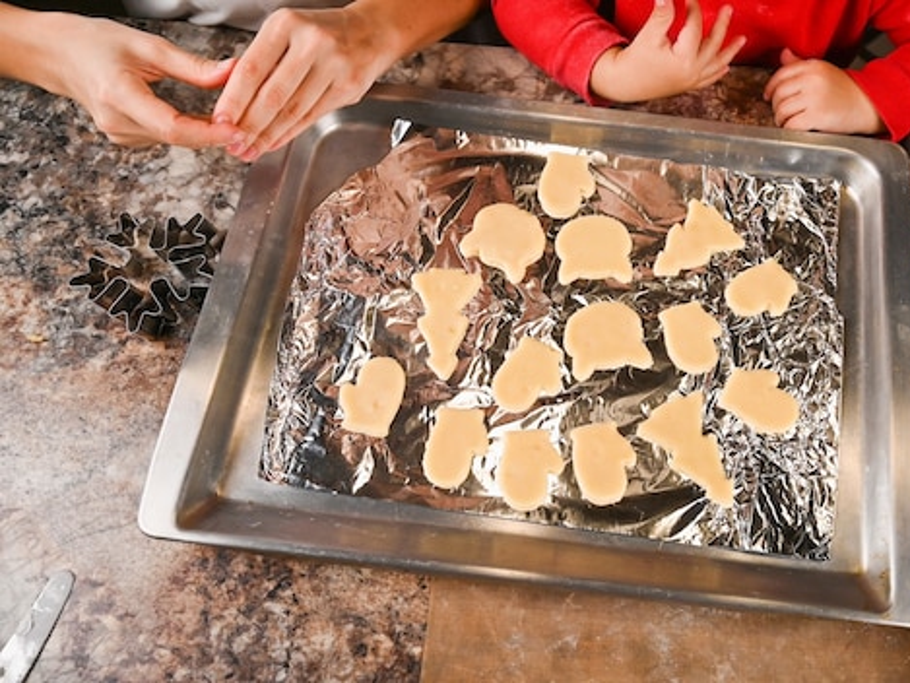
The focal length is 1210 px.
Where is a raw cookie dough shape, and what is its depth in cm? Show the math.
Position in the image: (689, 445)
Opposite edges: (662, 404), (730, 505)
Span in the image = sqrt((730 - 662)^2 + (505 - 404)^2) = 122 px
Actual span: about 7.0 cm
Distance from the camera = focal length * actual span / span in the image = 1210 * 7.0 / 122 = 69.4 cm
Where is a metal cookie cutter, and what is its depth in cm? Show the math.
Position in the image: (154, 272)
Opposite edges: (94, 301), (224, 235)
Span in the image = sqrt((224 - 94)^2 + (301 - 235)^2) = 146 px
Actual span: about 8.4 cm
Distance from the camera = focal length * actual span / span in the image = 1210 * 8.4 / 146 = 69.6 cm
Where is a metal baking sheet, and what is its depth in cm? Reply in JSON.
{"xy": [536, 552], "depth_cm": 66.6}
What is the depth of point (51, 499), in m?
0.664
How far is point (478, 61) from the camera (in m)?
0.814
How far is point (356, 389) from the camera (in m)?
0.698
